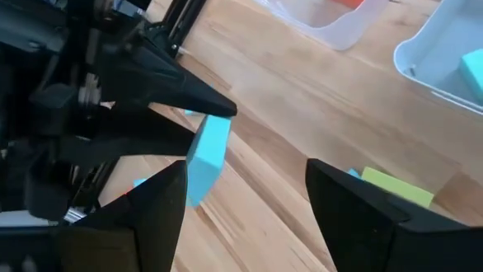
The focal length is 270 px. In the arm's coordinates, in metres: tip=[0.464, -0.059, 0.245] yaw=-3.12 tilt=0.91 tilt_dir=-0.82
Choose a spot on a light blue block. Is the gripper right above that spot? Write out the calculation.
Light blue block: pixel (205, 157)
Where the gripper would land: (381, 187)
Offset right in the picture ≈ -0.023 m
Offset up in the picture ≈ 0.006 m
Picture right, in the arm's axes = (cos(yaw), sin(yaw)) = (cos(-3.12), sin(-3.12)) = (-1.000, -0.022)
Picture up, in the arm's axes = (-sin(yaw), cos(yaw)) = (0.022, -1.000)
Move = offset right * picture right + offset up * picture up = -0.023 * (-1.000, -0.022) + 0.006 * (0.022, -1.000) = (0.023, -0.005) m
Goal = tip + move = (0.464, -0.059) + (0.023, -0.005) = (0.487, -0.064) m
Length of the move = sqrt(0.023^2 + (-0.005)^2) = 0.024 m
Lined up (within 0.02 m)? 0.024 >= 0.02, so no
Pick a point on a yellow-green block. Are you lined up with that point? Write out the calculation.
Yellow-green block: pixel (414, 194)
Where the gripper would land: (381, 187)
Offset right in the picture ≈ 0.030 m
Offset up in the picture ≈ -0.009 m
Picture right, in the arm's axes = (cos(yaw), sin(yaw)) = (cos(-3.12), sin(-3.12)) = (-1.000, -0.022)
Picture up, in the arm's axes = (-sin(yaw), cos(yaw)) = (0.022, -1.000)
Move = offset right * picture right + offset up * picture up = 0.030 * (-1.000, -0.022) + (-0.009) * (0.022, -1.000) = (-0.030, 0.008) m
Goal = tip + move = (0.464, -0.059) + (-0.030, 0.008) = (0.434, -0.051) m
Length of the move = sqrt((-0.030)^2 + 0.008^2) = 0.031 m
Lined up (within 0.02 m)? 0.031 >= 0.02, so no
